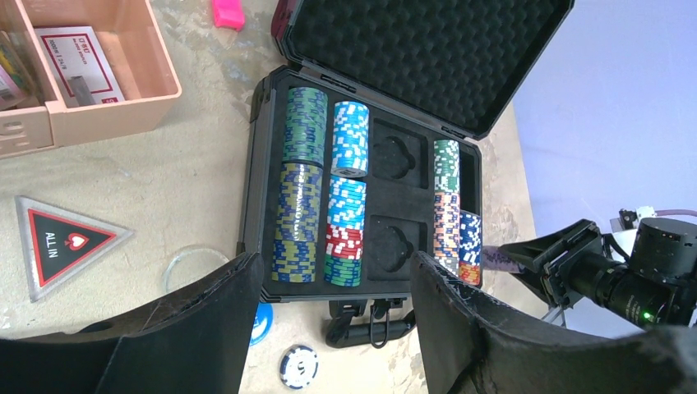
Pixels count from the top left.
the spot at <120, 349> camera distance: 0.06 m
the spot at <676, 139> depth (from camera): 0.56 m
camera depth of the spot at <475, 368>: 0.07 m
